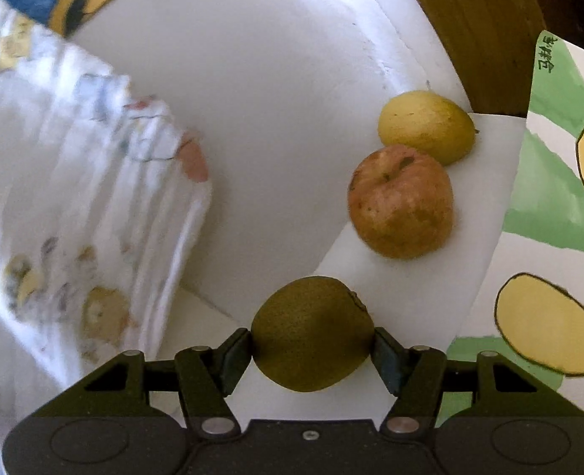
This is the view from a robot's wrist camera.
the point at column 298, row 212 distance to camera - 0.22 m
depth of the point at column 404, row 323 - 0.16 m
lens-to-point at column 382, row 27 distance - 0.19 m
distance from camera to the point at column 553, row 341 - 0.10 m
the point at column 351, row 189 observed depth - 0.18 m
